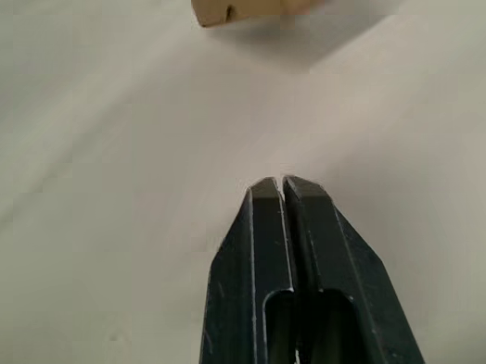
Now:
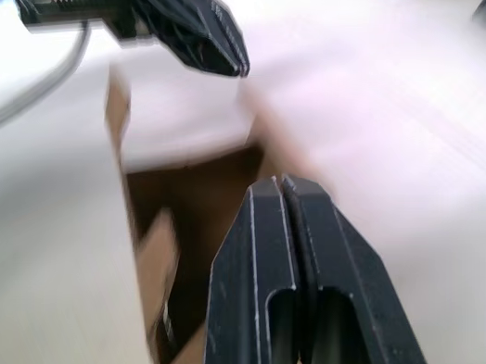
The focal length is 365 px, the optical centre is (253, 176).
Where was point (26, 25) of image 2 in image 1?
out of view
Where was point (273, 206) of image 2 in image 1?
on the gripper
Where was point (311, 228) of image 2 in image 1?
on the gripper
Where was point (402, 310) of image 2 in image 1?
on the gripper
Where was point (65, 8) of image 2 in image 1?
out of view
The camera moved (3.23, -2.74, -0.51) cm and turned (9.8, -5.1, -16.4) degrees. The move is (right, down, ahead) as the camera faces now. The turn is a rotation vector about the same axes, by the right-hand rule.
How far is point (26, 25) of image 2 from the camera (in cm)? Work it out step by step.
Match in image 1: out of view, so can't triangulate
Depth ≈ 15.8 cm
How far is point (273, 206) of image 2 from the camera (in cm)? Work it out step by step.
Match in image 1: it moves with the camera, so can't triangulate
Depth ≈ 7.4 cm
